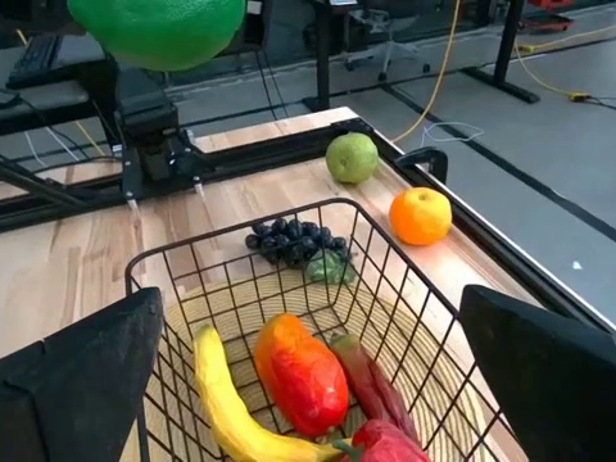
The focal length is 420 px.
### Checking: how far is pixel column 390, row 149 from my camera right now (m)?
Approximately 0.719 meters.

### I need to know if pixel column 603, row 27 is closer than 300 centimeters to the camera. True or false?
False.

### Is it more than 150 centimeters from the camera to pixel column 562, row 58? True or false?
True.

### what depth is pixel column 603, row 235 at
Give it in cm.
Approximately 188.8 centimeters.

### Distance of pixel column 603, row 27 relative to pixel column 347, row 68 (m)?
Approximately 2.614 meters.

